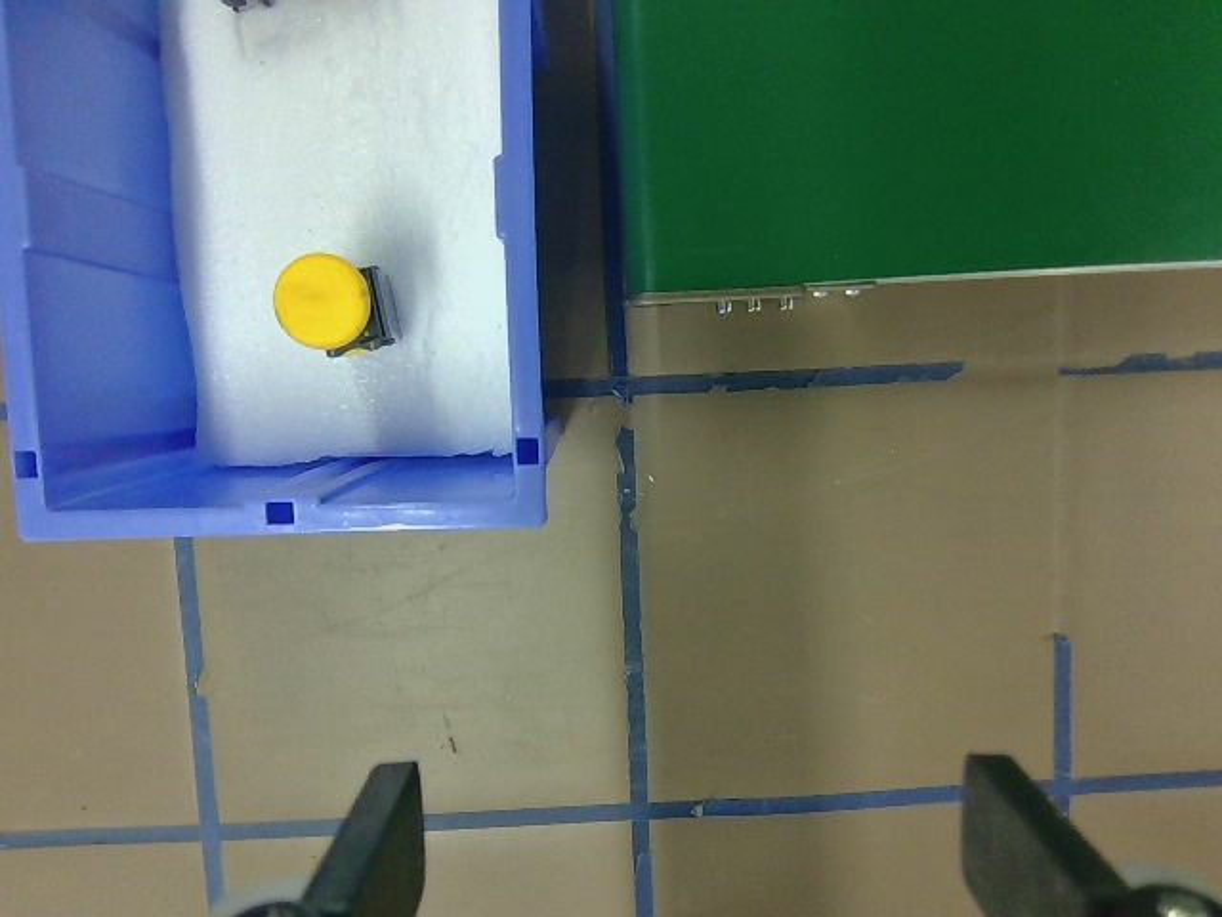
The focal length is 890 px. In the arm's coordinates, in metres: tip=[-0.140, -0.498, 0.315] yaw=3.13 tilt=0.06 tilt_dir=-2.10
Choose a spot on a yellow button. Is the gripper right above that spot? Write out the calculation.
Yellow button: at (319, 297)
Where the gripper would land: (625, 533)
Error right in the picture ≈ -0.126 m
Error up in the picture ≈ 0.115 m
Picture right, in the arm's axes = (cos(yaw), sin(yaw)) = (cos(3.13), sin(3.13)) = (-1.000, 0.012)
Picture up, in the arm's axes = (-sin(yaw), cos(yaw)) = (-0.012, -1.000)
Move = error right * picture right + error up * picture up = -0.126 * (-1.000, 0.012) + 0.115 * (-0.012, -1.000) = (0.125, -0.117) m
Goal = tip + move = (-0.140, -0.498) + (0.125, -0.117) = (-0.015, -0.615) m
Length of the move = sqrt(0.125^2 + (-0.117)^2) = 0.171 m
Lined up (within 0.02 m)? 0.171 >= 0.02, so no
